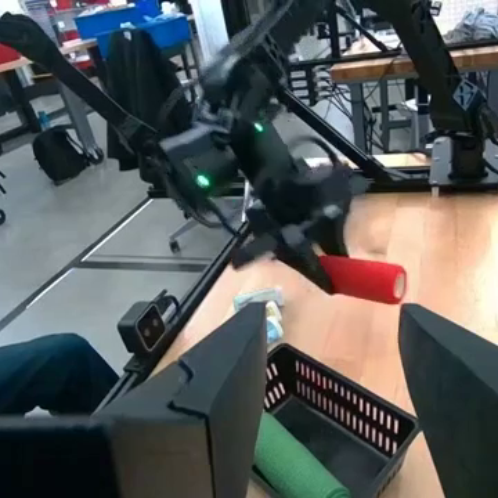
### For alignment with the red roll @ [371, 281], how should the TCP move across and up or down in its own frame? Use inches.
2.6 in to the right / 5.5 in down

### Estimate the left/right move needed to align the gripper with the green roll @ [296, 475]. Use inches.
0.4 in to the left

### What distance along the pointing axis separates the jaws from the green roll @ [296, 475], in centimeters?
About 15.9 cm

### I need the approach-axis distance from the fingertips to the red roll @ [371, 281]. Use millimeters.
About 325 mm

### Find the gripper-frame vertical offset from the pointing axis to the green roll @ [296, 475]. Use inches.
8.8 in down

